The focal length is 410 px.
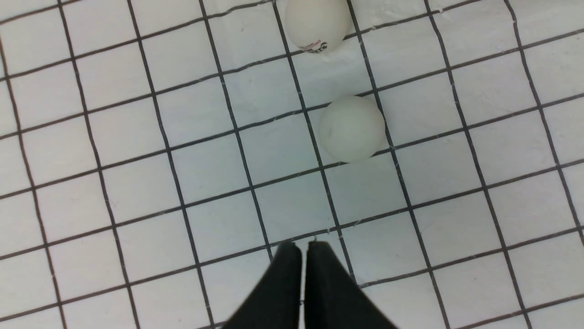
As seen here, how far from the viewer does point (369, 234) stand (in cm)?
26.5

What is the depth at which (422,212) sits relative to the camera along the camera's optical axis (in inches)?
10.40

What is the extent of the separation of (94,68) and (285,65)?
0.131 meters

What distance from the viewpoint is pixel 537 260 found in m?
0.259

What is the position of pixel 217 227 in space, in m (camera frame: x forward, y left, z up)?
(0.271, 0.050, -0.038)

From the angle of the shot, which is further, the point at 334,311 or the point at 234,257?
the point at 234,257

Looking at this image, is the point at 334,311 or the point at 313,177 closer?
the point at 334,311

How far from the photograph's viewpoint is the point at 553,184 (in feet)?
0.857

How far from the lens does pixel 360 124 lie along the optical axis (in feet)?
0.773

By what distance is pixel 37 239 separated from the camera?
27.7 cm

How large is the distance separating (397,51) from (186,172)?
0.527 feet

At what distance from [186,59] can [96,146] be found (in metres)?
0.085

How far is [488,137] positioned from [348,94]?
93 millimetres

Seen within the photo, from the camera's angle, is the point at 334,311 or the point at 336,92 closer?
the point at 334,311

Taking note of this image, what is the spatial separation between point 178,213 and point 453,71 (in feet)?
0.667

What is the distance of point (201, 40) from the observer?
0.281 metres

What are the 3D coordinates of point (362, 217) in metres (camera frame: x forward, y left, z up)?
(0.266, -0.044, -0.031)

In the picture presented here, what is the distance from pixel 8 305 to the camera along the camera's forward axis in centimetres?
27.5

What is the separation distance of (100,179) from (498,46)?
0.276m

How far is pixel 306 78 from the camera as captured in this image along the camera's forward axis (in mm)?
274

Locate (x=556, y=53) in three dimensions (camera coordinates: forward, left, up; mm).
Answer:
(266, -169, 75)
